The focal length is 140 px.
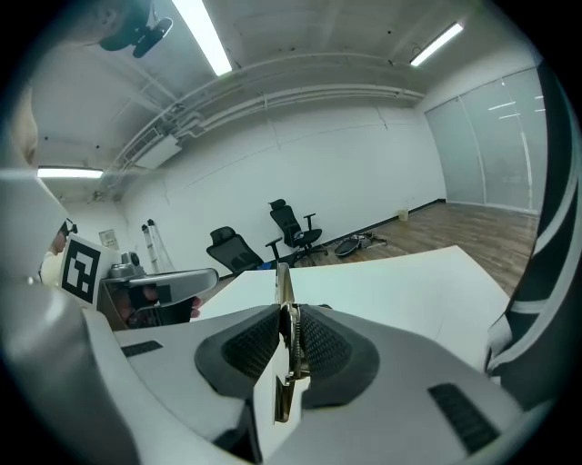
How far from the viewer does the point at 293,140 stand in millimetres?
2160

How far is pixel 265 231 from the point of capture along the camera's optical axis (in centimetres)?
248.5

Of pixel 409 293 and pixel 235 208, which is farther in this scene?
pixel 235 208

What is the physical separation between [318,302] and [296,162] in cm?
242.7

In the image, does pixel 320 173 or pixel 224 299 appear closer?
pixel 224 299

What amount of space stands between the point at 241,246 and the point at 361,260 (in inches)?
63.10

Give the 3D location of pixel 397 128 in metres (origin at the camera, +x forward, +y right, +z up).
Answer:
(2.103, 2.343, 2.391)

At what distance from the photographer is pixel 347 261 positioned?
1.865 metres

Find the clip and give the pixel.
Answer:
(287, 345)

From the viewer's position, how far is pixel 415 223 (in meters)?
2.067

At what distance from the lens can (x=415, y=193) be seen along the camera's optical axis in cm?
243.8

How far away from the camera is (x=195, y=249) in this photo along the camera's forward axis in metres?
2.469

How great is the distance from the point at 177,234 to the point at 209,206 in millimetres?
1000

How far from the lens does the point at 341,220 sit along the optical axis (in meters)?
2.529

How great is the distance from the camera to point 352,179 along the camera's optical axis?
7.737ft

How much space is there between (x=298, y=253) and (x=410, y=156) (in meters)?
3.298

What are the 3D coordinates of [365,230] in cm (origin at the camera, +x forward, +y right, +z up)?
(257.6, 147.6, 11.9)

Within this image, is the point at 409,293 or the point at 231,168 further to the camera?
the point at 231,168
